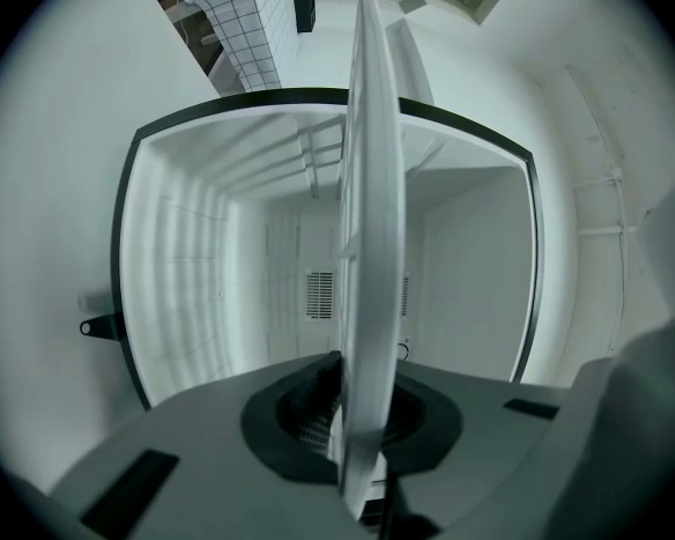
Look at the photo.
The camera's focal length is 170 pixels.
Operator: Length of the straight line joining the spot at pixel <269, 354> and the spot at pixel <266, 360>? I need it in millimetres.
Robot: 16 millimetres.
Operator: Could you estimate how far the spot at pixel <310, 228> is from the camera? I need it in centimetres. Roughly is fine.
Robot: 31 centimetres.
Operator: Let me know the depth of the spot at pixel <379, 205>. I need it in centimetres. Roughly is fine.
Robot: 5 centimetres.
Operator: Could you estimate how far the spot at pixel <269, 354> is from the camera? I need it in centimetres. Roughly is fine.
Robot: 32 centimetres.
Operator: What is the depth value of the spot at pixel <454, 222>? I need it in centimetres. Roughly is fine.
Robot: 24 centimetres.
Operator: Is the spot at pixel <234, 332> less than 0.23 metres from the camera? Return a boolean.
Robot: False
